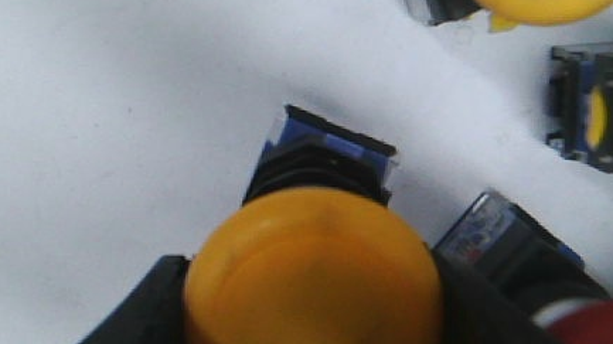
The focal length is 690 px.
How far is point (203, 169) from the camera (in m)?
0.194
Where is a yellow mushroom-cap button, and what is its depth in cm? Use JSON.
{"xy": [314, 297], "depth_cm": 10.1}
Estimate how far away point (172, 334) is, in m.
0.100
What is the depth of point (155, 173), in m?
0.193
